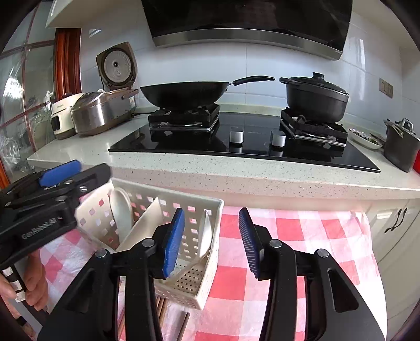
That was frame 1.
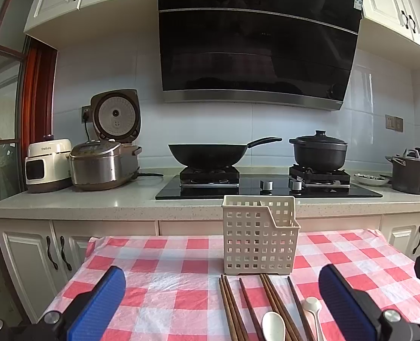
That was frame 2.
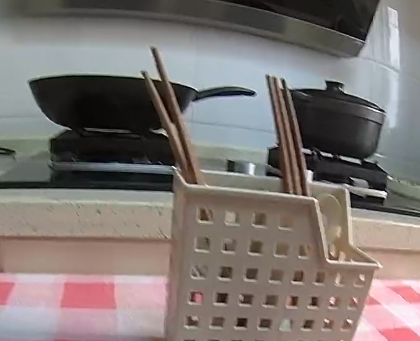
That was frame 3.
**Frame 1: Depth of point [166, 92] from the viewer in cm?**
42 cm

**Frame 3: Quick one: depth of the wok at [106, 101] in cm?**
60 cm

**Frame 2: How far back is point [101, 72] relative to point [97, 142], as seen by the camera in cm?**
31 cm

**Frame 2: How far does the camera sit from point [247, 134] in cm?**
120 cm

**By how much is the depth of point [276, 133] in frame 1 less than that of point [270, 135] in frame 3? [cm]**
76 cm

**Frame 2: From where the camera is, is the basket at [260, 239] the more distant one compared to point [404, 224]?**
No

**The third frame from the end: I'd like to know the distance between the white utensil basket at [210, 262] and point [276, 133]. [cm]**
32 cm

